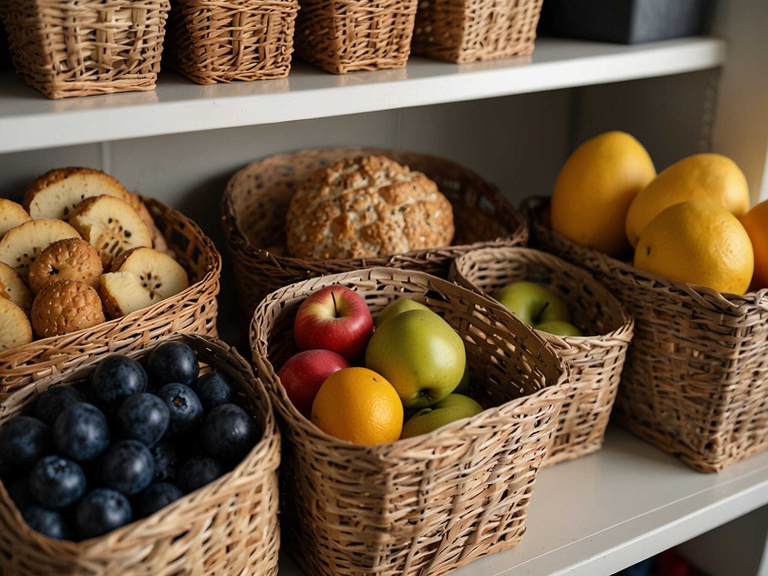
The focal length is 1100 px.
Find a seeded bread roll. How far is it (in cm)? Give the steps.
Location: (367, 211)
Opposite edges: (287, 217), (450, 206)
Size in pixels = sqrt((450 - 287)**2 + (217 - 206)**2) = 163 px
Physical size ~ 15.5 cm
Distance from the camera = focal length * physical size / size in pixels = 1100 * 15.5 / 163 = 104.6 cm
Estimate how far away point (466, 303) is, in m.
0.97
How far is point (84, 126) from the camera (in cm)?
82.4
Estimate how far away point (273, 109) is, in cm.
88.7
